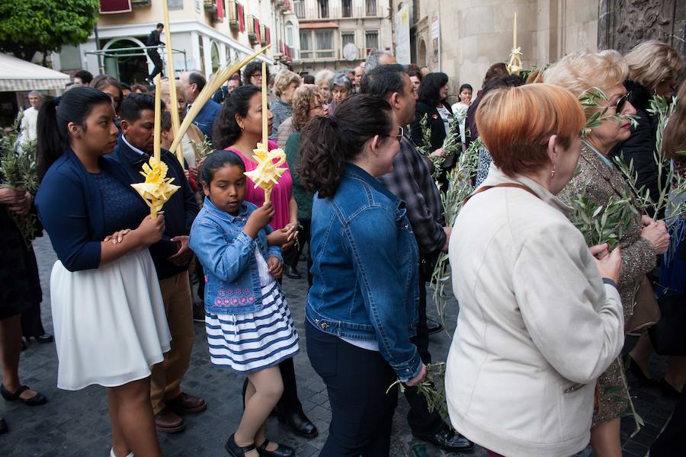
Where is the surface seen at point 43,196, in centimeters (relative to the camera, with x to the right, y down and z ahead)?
(-139, -15, 250)

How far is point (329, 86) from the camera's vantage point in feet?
24.6

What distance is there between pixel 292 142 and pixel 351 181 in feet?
9.88

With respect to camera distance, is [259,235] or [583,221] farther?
[259,235]

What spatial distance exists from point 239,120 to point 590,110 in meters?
2.06

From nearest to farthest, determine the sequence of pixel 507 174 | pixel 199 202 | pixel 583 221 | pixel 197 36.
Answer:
pixel 507 174 → pixel 583 221 → pixel 199 202 → pixel 197 36

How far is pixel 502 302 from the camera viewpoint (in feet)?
5.39

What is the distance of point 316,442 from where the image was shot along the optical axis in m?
3.27

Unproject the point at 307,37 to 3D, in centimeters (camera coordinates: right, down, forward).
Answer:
(-444, -2393, 6762)

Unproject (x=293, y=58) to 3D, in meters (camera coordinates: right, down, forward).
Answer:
(-5.47, -18.95, 60.00)

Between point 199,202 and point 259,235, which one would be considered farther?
point 199,202

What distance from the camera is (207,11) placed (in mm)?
28516

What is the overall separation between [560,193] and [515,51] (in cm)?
315

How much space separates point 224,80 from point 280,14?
56.9 metres

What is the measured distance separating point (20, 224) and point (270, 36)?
45510 mm

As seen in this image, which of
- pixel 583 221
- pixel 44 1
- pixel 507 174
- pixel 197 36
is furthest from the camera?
pixel 197 36

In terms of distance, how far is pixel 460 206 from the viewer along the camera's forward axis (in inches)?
109

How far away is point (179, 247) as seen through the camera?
328 centimetres

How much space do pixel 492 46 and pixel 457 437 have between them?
9180 mm

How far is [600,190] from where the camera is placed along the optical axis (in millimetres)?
2316

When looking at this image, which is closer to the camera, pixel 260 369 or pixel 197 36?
pixel 260 369

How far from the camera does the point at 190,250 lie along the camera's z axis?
3.33 metres

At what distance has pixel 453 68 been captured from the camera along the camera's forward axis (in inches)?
453
